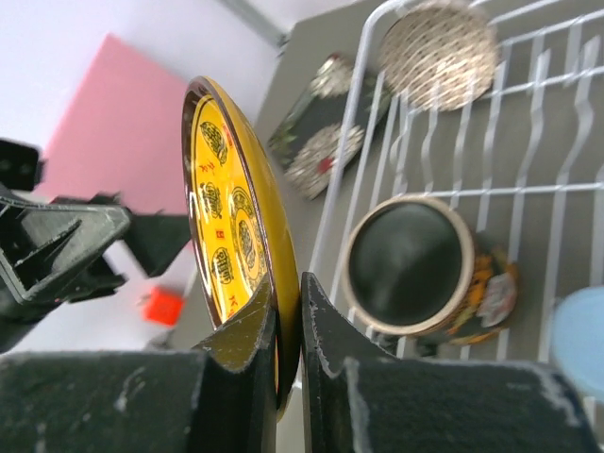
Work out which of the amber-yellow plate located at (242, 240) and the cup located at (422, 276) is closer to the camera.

amber-yellow plate

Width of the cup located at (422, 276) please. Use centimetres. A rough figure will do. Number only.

9

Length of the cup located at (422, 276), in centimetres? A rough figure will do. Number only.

14

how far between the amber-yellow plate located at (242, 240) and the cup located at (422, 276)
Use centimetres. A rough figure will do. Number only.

13

